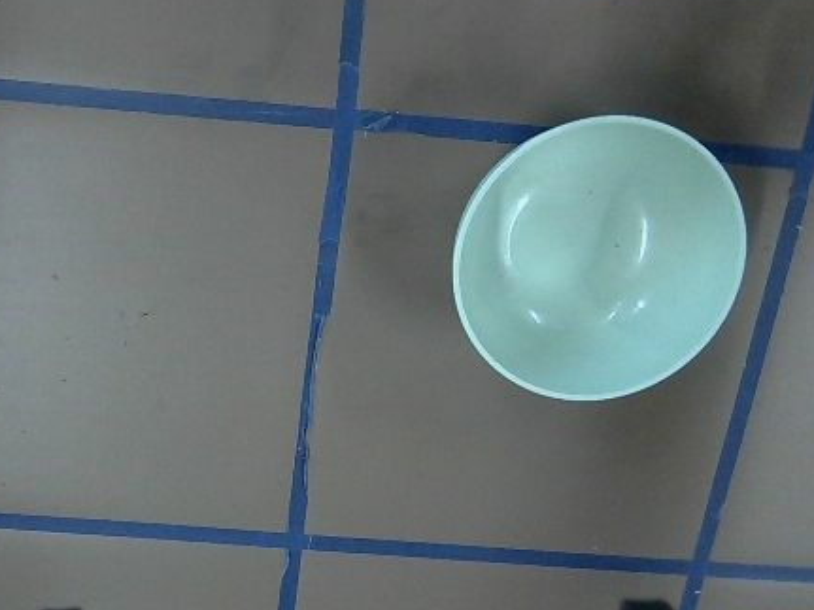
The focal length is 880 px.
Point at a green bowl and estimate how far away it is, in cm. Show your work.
Location: (603, 240)
Edges: (599, 118), (599, 399)
Span in the image = 399 - 118 = 281 px
Actual span ≈ 13.3 cm
Distance from the camera = focal length * actual span / span in the image = 880 * 13.3 / 281 = 41.7 cm
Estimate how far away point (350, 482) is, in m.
0.50
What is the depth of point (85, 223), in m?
0.45
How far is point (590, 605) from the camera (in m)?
0.53
